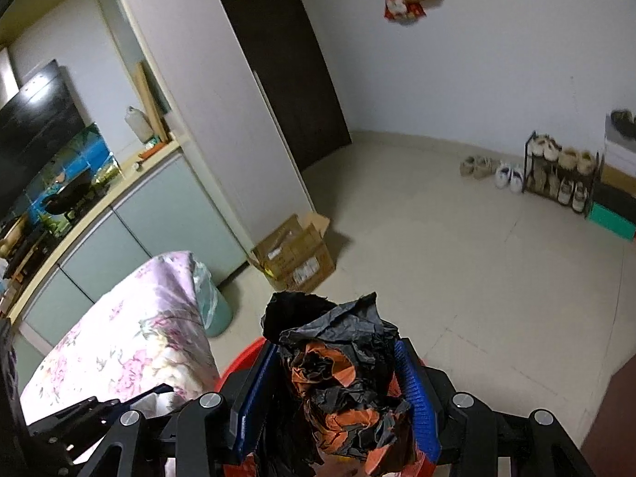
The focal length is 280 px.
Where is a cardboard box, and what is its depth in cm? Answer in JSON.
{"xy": [294, 261], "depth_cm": 109.8}
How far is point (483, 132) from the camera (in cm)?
141.0
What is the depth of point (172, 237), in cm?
111.2
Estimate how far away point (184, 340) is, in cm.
31.8
